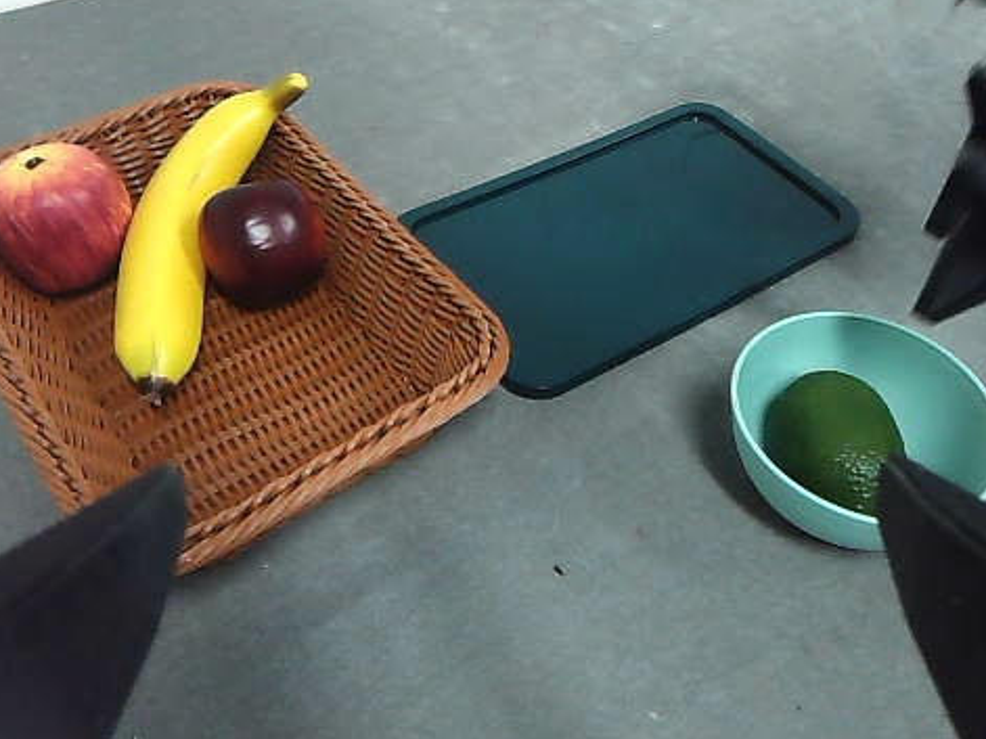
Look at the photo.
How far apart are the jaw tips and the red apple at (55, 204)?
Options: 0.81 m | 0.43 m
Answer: 0.43 m
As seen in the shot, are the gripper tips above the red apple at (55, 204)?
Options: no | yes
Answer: no
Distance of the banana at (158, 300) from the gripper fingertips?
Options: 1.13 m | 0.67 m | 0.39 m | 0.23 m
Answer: 0.39 m
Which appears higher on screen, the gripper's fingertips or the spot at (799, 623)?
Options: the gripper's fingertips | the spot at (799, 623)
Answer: the gripper's fingertips
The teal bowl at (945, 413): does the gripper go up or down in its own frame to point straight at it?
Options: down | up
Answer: down
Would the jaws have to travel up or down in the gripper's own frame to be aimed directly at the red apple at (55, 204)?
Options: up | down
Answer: down
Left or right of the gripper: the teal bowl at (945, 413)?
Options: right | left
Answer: right
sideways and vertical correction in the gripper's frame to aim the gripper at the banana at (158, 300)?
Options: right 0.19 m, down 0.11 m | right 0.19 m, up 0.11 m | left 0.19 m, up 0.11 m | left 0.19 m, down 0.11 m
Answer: left 0.19 m, down 0.11 m
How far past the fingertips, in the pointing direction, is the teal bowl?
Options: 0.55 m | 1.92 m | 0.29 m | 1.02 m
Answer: 0.29 m
